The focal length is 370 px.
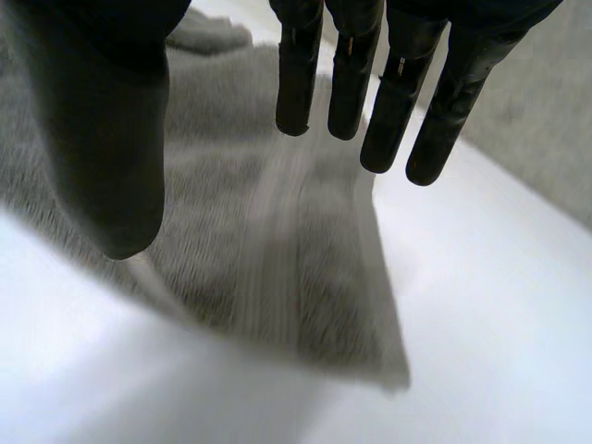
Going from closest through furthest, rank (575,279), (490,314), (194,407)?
1. (194,407)
2. (490,314)
3. (575,279)

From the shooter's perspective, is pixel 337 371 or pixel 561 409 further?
pixel 561 409

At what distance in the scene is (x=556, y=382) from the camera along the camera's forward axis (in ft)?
0.835

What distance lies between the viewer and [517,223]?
0.447 m

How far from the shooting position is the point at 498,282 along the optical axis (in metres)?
0.320

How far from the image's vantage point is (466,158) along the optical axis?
56.3cm

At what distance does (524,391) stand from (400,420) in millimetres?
108

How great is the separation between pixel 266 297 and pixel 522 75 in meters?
0.563

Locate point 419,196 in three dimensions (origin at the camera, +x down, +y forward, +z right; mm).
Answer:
(-24, 386, 134)

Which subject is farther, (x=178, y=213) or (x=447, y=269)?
(x=447, y=269)

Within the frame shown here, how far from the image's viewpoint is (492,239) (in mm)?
383

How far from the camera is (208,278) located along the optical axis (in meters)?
0.200

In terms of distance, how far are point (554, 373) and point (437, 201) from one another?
193 millimetres

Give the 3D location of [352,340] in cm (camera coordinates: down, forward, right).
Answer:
(7.0, 21.0, 3.5)

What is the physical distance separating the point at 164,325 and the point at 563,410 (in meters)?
0.258

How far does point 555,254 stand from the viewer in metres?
0.424

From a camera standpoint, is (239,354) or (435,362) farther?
(435,362)

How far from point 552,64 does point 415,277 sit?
18.09 inches

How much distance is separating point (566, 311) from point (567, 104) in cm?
34.7

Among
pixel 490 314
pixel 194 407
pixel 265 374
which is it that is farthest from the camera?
pixel 490 314

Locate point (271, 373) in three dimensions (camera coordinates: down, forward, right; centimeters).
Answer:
(7.4, 17.5, -1.0)

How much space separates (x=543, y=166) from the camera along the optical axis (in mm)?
563

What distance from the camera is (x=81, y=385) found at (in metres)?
0.140
